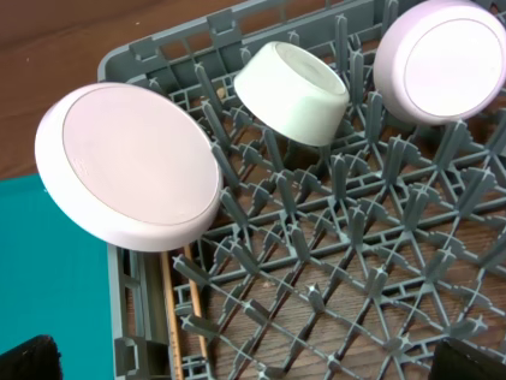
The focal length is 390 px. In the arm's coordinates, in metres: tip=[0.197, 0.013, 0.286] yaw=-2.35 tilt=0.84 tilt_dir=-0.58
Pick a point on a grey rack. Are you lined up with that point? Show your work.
Grey rack: pixel (339, 244)
Spot straight below the gripper: (312, 369)
Error right in the image ~ 0.035 m
Error up in the image ~ 0.117 m
Image right, in the arm's axes = (cos(yaw), sin(yaw)) = (cos(-2.35), sin(-2.35)) = (-0.703, -0.711)
Image up, in the arm's axes = (-sin(yaw), cos(yaw)) = (0.711, -0.703)
Move = error right * image right + error up * image up = 0.035 * (-0.703, -0.711) + 0.117 * (0.711, -0.703) = (0.059, -0.107) m
New position = tip + move = (0.197, 0.013) + (0.059, -0.107) = (0.256, -0.094) m
Distance to move = sqrt(0.059**2 + (-0.107)**2) = 0.122 m
Lined up (within 0.02 m)? 0.122 >= 0.02, so no
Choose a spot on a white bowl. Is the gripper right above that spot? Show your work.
White bowl: pixel (125, 161)
Spot straight below the gripper: (312, 369)
Error right in the image ~ -0.150 m
Error up in the image ~ 0.173 m
Image right, in the arm's axes = (cos(yaw), sin(yaw)) = (cos(-2.35), sin(-2.35)) = (-0.703, -0.711)
Image up, in the arm's axes = (-sin(yaw), cos(yaw)) = (0.711, -0.703)
Move = error right * image right + error up * image up = -0.150 * (-0.703, -0.711) + 0.173 * (0.711, -0.703) = (0.228, -0.015) m
New position = tip + move = (0.197, 0.013) + (0.228, -0.015) = (0.425, -0.002) m
Distance to move = sqrt(0.228**2 + (-0.015)**2) = 0.228 m
Lined up (within 0.02 m)? 0.228 >= 0.02, so no
